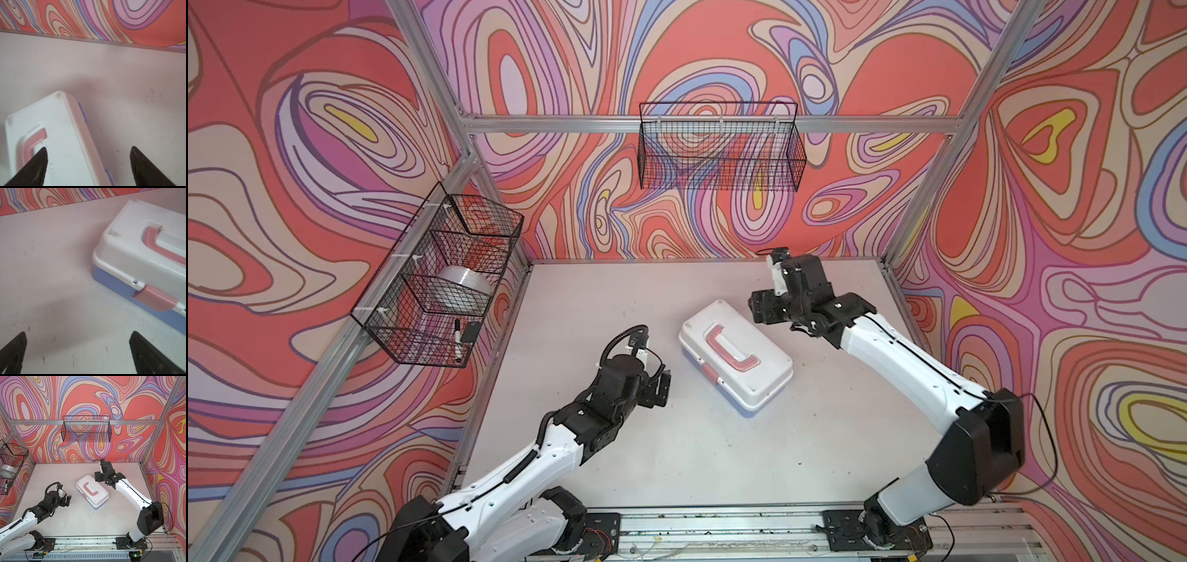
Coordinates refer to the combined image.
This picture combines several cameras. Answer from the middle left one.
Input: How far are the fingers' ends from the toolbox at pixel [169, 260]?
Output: About 15.6 centimetres straight-line.
